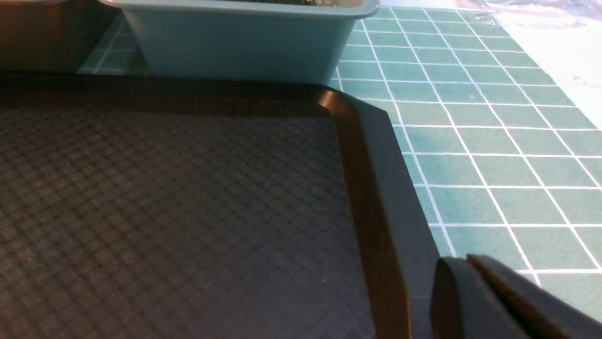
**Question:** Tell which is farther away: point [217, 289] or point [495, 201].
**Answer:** point [495, 201]

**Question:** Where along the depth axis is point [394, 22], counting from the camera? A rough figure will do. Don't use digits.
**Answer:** twenty-two inches

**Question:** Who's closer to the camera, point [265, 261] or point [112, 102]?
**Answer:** point [265, 261]

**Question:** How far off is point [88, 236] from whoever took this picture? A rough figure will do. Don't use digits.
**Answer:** eleven inches

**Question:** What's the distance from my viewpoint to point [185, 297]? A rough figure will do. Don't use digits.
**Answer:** ten inches

